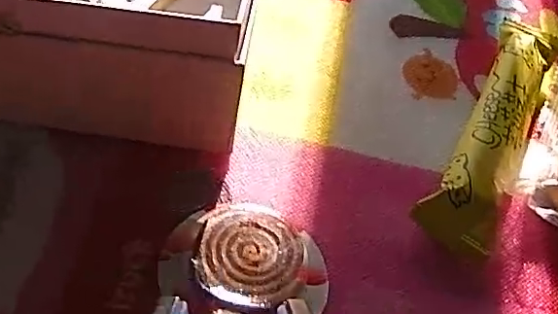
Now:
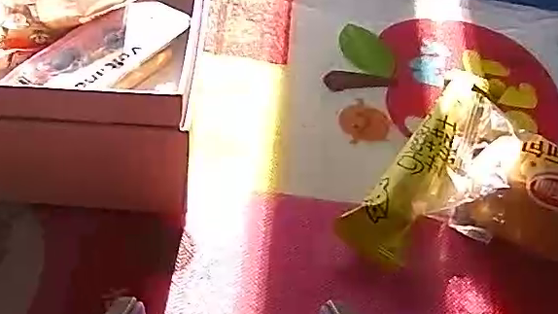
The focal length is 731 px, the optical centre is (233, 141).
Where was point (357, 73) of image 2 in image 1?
[426, 20]
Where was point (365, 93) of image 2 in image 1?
[432, 43]
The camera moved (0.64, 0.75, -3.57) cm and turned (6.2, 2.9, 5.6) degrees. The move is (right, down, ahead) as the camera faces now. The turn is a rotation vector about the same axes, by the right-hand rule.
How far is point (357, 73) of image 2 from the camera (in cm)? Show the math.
Same point in image 1: (426, 20)
Lens distortion: too large to triangulate
Depth ≈ 40.9 cm
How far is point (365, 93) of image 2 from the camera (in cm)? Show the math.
Same point in image 1: (432, 43)
Lens distortion: too large to triangulate
Depth ≈ 39.6 cm
